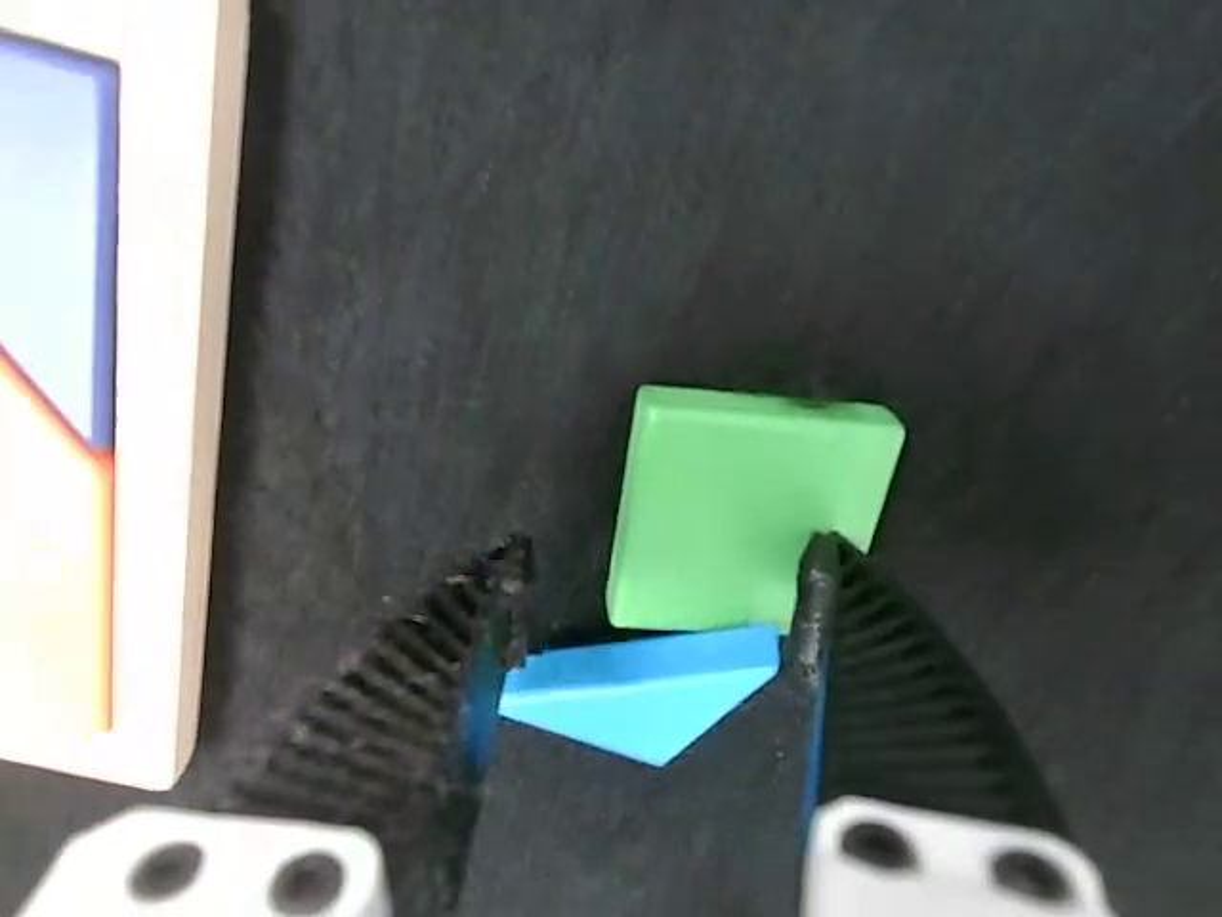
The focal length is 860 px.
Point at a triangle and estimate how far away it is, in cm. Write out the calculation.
Pixel: (640, 690)
Edges: (507, 719), (757, 690)
Apparent span = sqrt((757 - 507)**2 + (719 - 690)**2) = 252 px
True span ~ 3.8 cm
Distance from the camera = focal length * true span / apparent span = 860 * 3.8 / 252 = 13.0 cm
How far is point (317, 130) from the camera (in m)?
0.10
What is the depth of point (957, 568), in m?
0.13
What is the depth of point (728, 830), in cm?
15.5
